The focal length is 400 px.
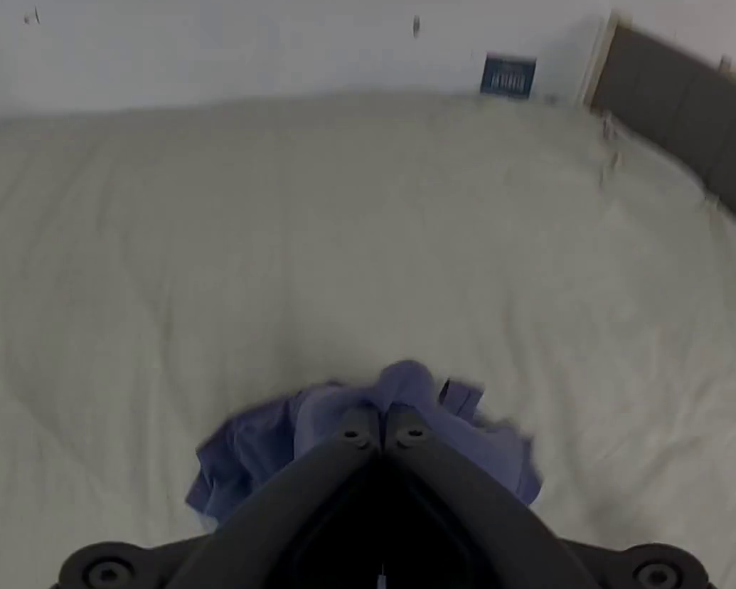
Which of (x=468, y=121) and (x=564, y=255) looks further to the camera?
(x=468, y=121)

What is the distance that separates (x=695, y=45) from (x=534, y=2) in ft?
2.668

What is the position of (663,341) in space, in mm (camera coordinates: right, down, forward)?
(385, 76, 440)

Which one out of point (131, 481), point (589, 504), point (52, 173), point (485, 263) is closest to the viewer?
point (131, 481)

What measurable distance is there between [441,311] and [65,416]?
410mm

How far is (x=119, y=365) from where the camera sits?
13.97 inches

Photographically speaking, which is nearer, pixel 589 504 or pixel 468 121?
pixel 589 504

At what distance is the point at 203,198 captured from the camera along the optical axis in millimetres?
548

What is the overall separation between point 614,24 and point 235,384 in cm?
126.6

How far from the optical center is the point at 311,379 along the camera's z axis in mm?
379

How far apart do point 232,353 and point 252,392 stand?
49 mm

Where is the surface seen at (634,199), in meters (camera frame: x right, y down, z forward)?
(0.516, -0.168, 0.652)

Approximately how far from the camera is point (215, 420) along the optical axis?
1.110ft

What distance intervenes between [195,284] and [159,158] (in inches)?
12.88

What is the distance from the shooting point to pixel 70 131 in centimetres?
66.9

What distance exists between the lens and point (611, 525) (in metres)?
0.297

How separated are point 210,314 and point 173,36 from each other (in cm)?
73.6

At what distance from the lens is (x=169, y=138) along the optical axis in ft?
2.191

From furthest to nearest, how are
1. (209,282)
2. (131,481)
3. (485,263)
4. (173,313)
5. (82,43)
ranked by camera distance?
(82,43)
(485,263)
(209,282)
(173,313)
(131,481)

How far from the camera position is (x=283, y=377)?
377mm

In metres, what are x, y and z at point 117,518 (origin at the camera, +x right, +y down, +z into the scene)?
(-0.204, 0.193, 0.263)

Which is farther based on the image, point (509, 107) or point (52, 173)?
point (509, 107)

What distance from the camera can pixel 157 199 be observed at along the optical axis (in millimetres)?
536
